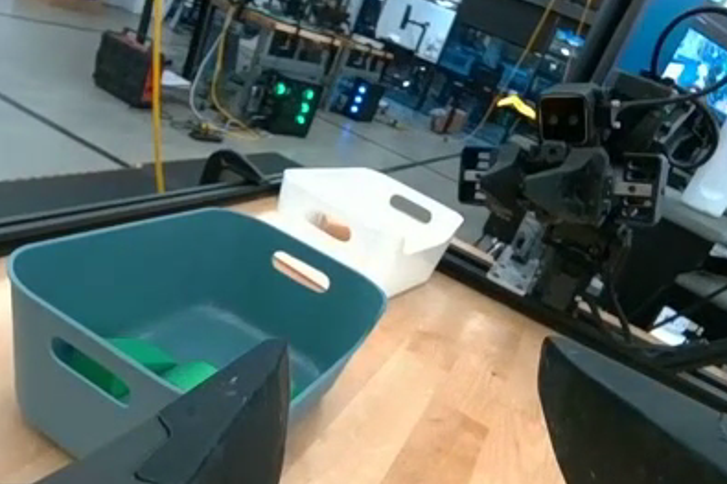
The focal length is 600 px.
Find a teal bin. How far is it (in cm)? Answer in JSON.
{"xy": [175, 282], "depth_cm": 40.7}
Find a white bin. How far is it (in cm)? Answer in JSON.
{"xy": [319, 210], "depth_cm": 55.0}
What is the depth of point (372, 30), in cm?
504.0
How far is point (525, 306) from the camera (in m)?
0.701
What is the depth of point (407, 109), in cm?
552.4
